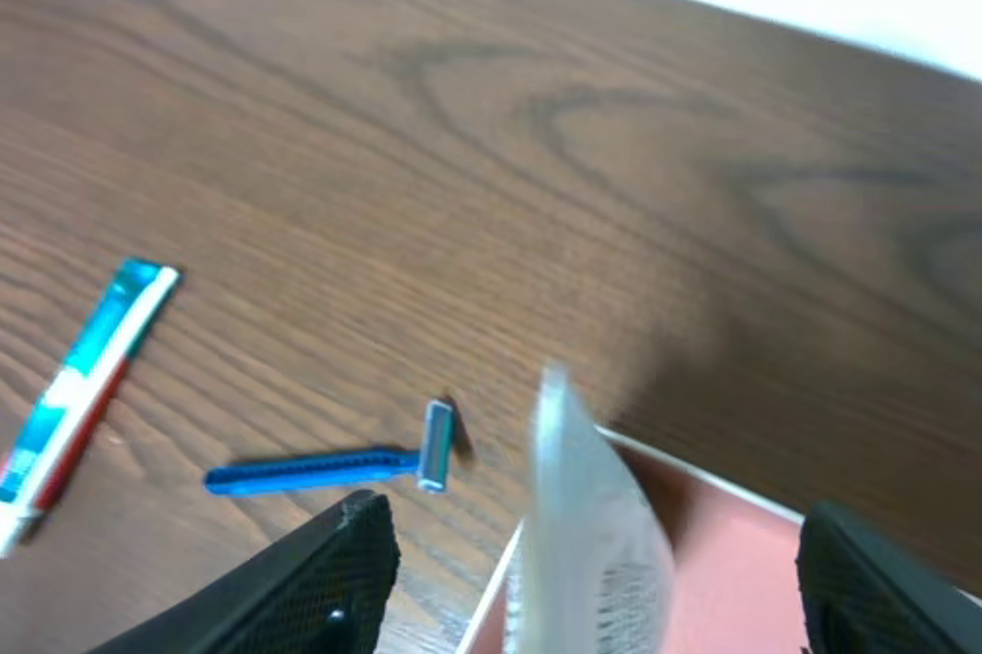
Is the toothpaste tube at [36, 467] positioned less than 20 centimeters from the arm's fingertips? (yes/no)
no
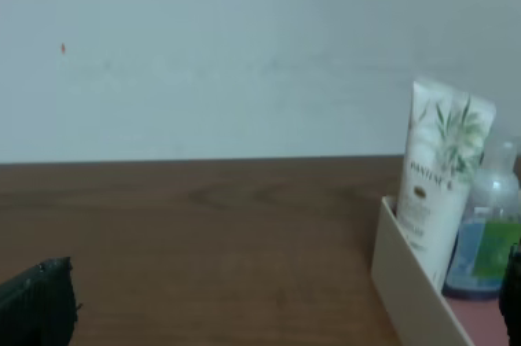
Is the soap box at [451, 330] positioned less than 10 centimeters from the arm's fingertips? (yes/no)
no
